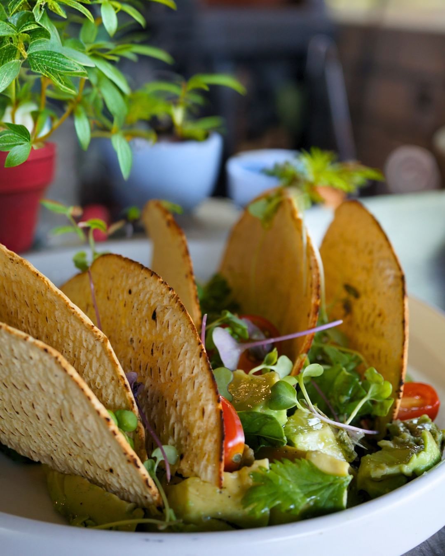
Which one is closer up, the salad greens near (297, 489) or the microgreen sprout near (238, 348)? Answer in a sentence.
In this photo, of the salad greens near (297, 489) and the microgreen sprout near (238, 348), the one closer to the camera is the salad greens.

Need the toasted taco shell near (159, 360)'s length. (Unit: centimeters) Answer in a sentence.
Tip to tip, the toasted taco shell near (159, 360) measures about 9.7 centimetres.

If you measured straight from the red cherry tomato near (232, 436) to the toasted taco shell near (159, 360) with a ruler, what would you get, in centimeters? Answer in a sentence.
Between the red cherry tomato near (232, 436) and the toasted taco shell near (159, 360), the distance is 4.2 centimetres.

